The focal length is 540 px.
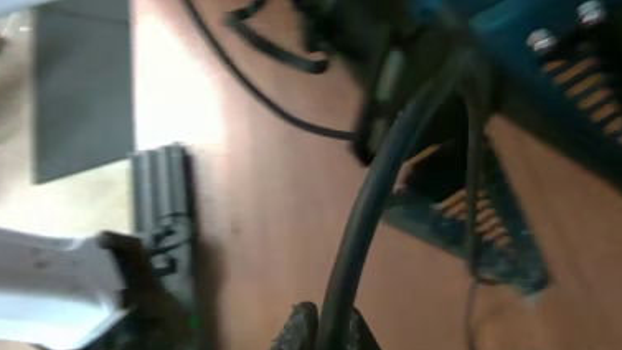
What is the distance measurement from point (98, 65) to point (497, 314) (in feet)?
5.44

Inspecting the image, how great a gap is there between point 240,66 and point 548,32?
0.54m

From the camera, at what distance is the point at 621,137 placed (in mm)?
147

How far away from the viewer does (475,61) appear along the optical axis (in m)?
0.14

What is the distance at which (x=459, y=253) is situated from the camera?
24.2cm

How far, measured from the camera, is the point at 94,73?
1.79 meters

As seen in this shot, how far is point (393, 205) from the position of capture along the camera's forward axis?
0.24 meters

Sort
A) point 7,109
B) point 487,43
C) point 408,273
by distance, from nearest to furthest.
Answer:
point 487,43, point 408,273, point 7,109

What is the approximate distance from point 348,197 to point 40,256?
304 millimetres

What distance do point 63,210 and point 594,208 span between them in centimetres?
149.6

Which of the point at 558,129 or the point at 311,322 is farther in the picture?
the point at 558,129

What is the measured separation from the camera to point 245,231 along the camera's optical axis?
570 mm

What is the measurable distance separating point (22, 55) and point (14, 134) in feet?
1.09

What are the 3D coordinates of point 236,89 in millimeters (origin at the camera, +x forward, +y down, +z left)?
(643, -103, 89)

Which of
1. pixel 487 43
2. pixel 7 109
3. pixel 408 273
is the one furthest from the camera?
pixel 7 109

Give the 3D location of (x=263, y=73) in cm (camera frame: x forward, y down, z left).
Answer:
(64.5, -12.4, 5.7)

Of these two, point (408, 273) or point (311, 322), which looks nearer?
point (311, 322)

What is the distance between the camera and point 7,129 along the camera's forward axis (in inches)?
70.72

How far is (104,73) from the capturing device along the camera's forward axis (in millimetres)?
1781

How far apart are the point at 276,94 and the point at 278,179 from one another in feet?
0.35

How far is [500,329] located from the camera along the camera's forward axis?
0.48 metres

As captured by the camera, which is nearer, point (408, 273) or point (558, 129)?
point (558, 129)

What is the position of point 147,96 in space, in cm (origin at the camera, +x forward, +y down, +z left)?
(66.8, -9.8, 20.2)
